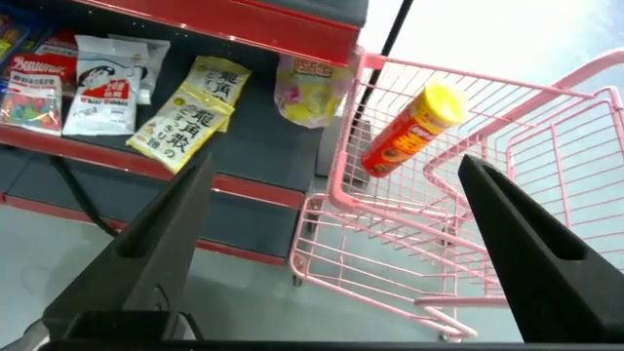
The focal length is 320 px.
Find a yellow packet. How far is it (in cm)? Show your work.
Location: (170, 137)
Edges: (150, 157), (210, 95)
Size in the image = √((210 - 150)² + (157 - 95)²) = 86 px
Physical size ≈ 18.3 cm
Distance from the camera = focal length · physical size / size in the image = 320 · 18.3 / 86 = 68.1 cm
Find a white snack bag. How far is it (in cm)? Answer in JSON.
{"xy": [111, 58], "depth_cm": 67.0}
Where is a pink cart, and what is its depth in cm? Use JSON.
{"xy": [361, 245], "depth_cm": 118.6}
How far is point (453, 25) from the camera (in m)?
1.939
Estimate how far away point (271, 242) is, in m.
1.002
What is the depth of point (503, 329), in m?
1.172
